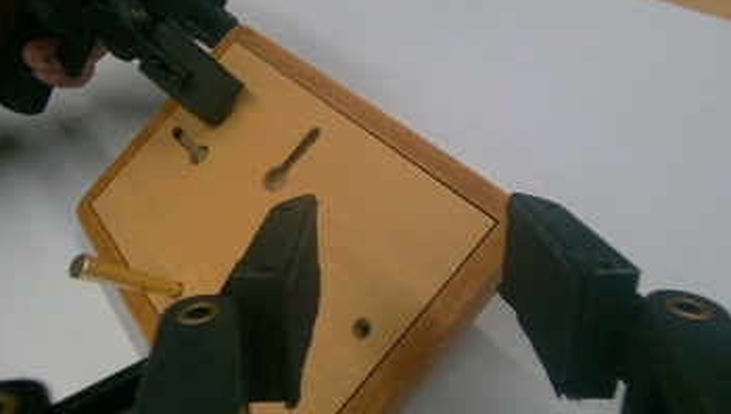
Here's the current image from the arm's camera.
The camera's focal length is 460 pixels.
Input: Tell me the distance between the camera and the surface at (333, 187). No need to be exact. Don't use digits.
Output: seventeen centimetres
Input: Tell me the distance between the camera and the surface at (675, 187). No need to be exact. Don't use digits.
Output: twenty-one centimetres
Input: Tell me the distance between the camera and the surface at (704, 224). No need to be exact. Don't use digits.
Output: nineteen centimetres
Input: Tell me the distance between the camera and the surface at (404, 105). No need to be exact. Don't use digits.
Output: twenty-six centimetres
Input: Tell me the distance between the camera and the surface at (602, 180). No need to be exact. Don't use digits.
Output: twenty-one centimetres
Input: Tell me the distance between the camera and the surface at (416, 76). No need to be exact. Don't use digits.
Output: twenty-eight centimetres
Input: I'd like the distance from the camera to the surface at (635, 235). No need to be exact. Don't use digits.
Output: nineteen centimetres
